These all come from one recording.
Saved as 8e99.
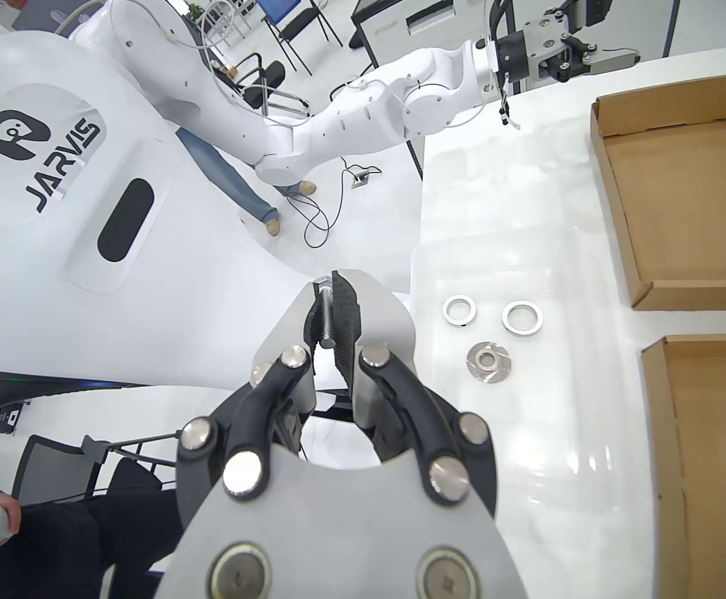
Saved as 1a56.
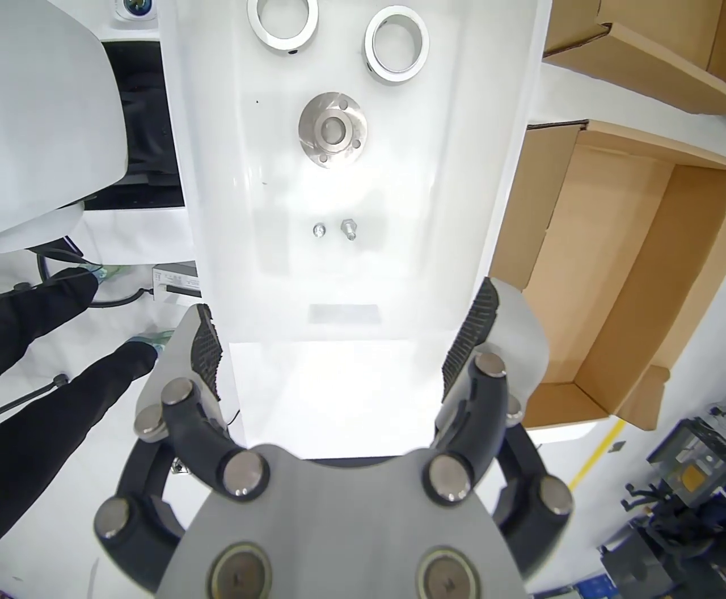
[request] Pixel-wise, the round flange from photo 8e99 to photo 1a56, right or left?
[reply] left
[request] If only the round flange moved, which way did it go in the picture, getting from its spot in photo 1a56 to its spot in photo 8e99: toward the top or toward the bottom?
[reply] toward the bottom
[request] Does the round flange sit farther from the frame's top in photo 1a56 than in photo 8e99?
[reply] no
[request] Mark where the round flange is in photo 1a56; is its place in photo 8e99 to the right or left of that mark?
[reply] right
